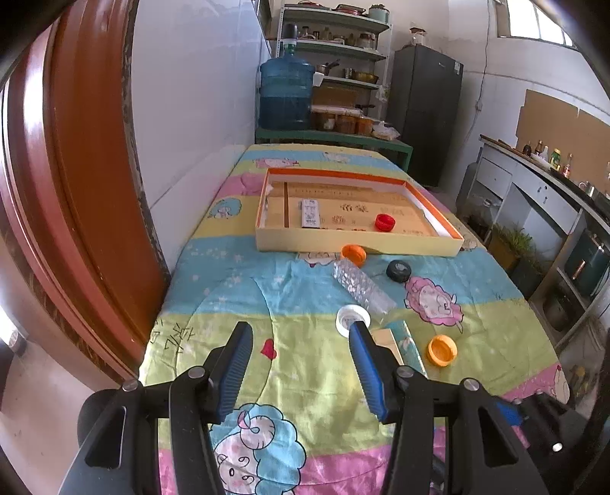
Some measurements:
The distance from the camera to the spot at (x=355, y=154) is 72.8 centimetres.
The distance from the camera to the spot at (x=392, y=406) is 6.2 centimetres.
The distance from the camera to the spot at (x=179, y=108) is 21.7 centimetres.
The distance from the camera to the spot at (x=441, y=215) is 34.3 centimetres.
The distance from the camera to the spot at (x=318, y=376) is 16.9 centimetres.
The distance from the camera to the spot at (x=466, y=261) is 30.5 centimetres.
